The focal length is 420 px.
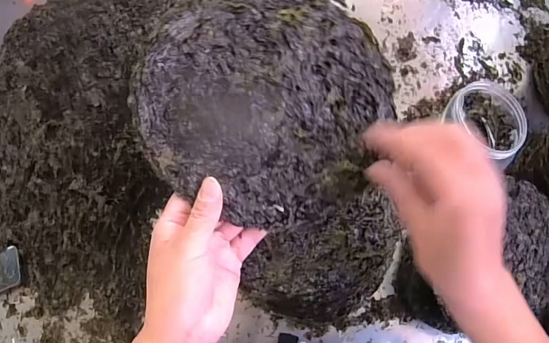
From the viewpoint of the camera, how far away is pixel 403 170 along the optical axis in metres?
0.249

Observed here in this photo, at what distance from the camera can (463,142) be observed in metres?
0.237

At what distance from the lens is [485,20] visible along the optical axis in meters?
0.816

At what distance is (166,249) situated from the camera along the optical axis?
0.277m

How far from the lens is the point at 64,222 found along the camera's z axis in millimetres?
669

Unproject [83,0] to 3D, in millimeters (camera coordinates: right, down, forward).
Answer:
(-424, -413, 850)

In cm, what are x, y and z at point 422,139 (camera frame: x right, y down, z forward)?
(8.8, -2.1, 24.1)

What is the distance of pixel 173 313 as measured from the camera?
10.21 inches

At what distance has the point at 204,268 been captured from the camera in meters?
0.273

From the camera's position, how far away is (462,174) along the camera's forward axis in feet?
0.746

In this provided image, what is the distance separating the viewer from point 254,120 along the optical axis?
12.03 inches
